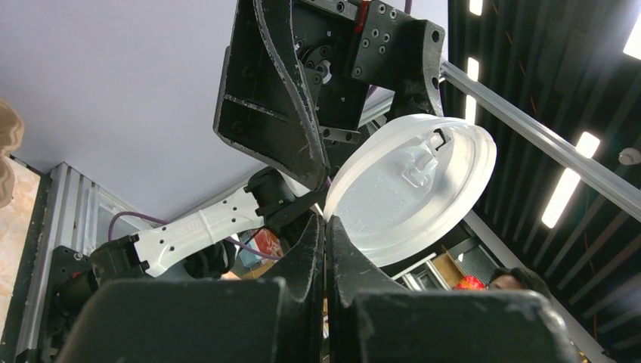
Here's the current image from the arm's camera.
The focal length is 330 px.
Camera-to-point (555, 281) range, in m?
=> 4.16 m
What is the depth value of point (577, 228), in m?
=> 3.35 m
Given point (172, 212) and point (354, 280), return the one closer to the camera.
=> point (354, 280)
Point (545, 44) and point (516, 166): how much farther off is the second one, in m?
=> 0.65 m
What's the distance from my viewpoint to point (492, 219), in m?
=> 4.33 m
